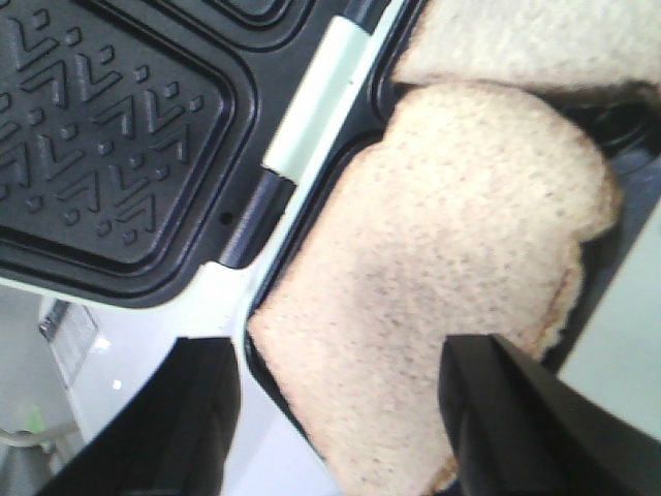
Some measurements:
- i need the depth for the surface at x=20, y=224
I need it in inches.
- around 8.3in
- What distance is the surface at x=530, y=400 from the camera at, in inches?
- around 3.4in
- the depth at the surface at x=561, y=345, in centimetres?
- around 14.7cm
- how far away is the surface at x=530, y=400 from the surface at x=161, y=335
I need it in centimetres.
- around 36.0cm
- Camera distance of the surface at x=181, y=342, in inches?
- around 4.5in
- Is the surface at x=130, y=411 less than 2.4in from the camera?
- no
